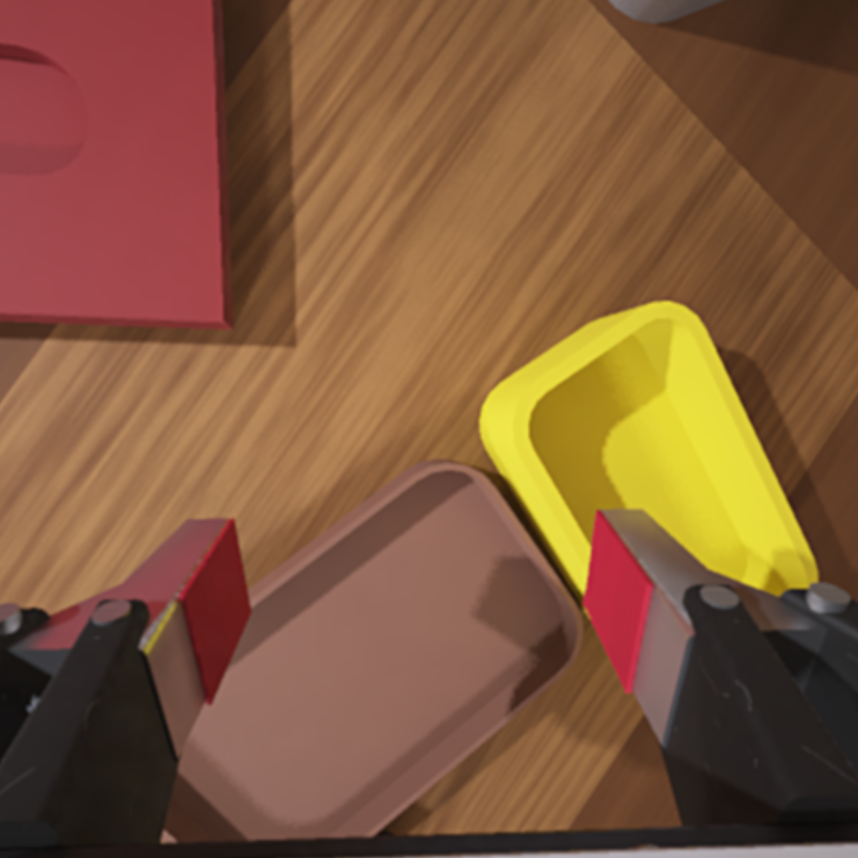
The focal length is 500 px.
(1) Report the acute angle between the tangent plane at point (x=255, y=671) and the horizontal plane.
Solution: approximately 0 deg
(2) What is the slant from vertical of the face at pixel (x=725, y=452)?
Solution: approximately 0 deg
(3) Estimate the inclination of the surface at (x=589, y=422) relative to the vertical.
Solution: approximately 90 deg
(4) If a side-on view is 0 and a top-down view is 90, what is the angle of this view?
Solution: approximately 77 deg
